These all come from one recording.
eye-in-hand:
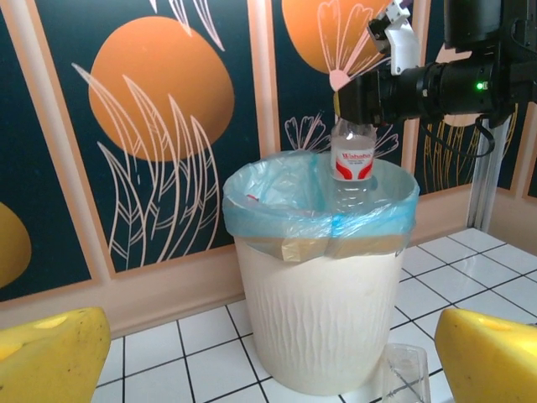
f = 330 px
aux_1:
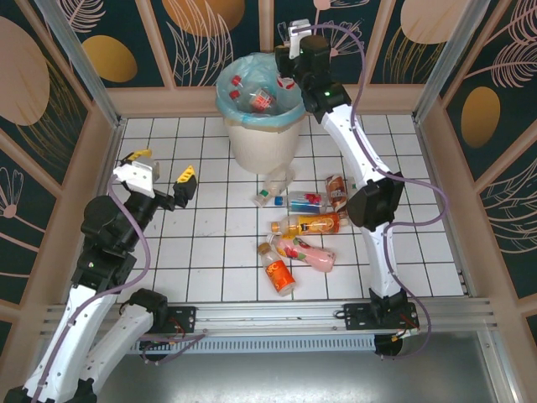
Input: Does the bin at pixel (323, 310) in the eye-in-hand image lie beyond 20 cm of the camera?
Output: yes
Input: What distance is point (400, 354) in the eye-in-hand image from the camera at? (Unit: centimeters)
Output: I'd say 52.9 cm.
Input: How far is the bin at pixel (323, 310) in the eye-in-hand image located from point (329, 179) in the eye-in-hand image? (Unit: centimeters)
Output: Approximately 23.4 cm.
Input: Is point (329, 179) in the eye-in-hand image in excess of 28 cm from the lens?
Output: yes
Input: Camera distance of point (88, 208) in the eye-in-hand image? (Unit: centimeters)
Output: 56.6 cm, roughly.
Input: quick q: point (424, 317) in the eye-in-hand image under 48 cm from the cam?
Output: no
